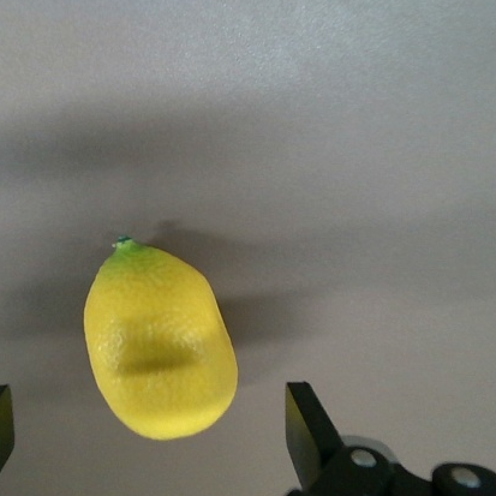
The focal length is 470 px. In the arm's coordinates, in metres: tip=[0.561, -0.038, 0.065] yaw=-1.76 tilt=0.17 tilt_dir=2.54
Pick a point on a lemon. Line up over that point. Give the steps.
Lemon: pixel (160, 345)
Where the gripper would land: (155, 362)
Gap right in the picture ≈ 0.002 m
Gap up in the picture ≈ 0.006 m
Picture right, in the arm's axes = (cos(yaw), sin(yaw)) = (cos(-1.76), sin(-1.76)) = (-0.188, -0.982)
Picture up, in the arm's axes = (-sin(yaw), cos(yaw)) = (0.982, -0.188)
Move = gap right · picture right + gap up · picture up = 0.002 · (-0.188, -0.982) + 0.006 · (0.982, -0.188) = (0.006, -0.003) m
Target = tip + move = (0.561, -0.038) + (0.006, -0.003) = (0.567, -0.041) m
Length of the move = √(0.006² + (-0.003)²) = 0.007 m
Lined up already (within 0.02 m)? 0.007 < 0.02, so yes
